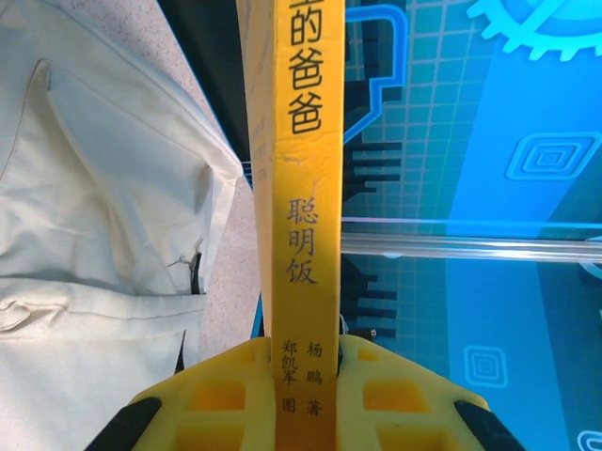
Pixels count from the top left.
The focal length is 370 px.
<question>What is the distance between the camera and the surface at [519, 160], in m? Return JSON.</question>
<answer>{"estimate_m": 0.611}</answer>
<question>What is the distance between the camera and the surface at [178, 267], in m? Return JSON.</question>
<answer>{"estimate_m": 0.369}</answer>
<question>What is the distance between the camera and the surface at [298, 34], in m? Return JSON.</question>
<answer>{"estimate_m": 0.061}</answer>
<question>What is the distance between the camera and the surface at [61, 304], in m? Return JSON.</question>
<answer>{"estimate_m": 0.244}</answer>
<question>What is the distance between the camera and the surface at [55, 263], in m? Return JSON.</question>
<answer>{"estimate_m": 0.247}</answer>
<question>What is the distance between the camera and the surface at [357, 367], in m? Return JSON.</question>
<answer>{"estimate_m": 0.074}</answer>
